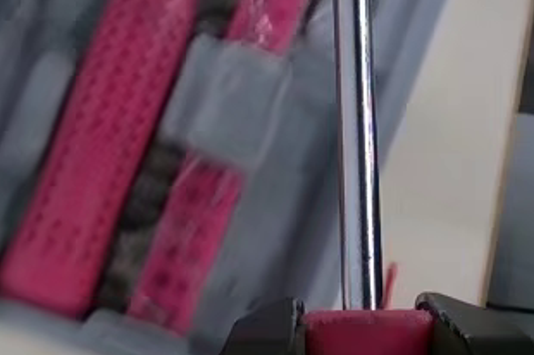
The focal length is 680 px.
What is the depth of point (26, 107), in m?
0.17
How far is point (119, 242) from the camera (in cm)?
17.6
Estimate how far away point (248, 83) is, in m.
0.18
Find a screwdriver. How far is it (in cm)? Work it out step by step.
Position in the image: (52, 261)
Edge pixels: (80, 63), (168, 95)
Apparent span = √((168 − 80)² + (95 − 63)²) = 94 px
Real span ≈ 2.4 cm
Distance = focal length × real span ÷ apparent span = 680 × 2.4 ÷ 94 = 17.4 cm
